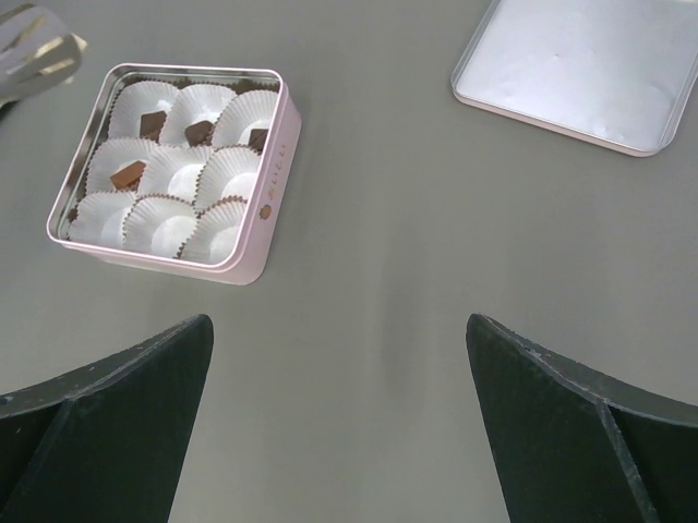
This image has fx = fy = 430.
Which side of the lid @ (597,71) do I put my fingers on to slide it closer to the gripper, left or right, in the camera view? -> Right.
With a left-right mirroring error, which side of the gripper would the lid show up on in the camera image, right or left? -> Left.
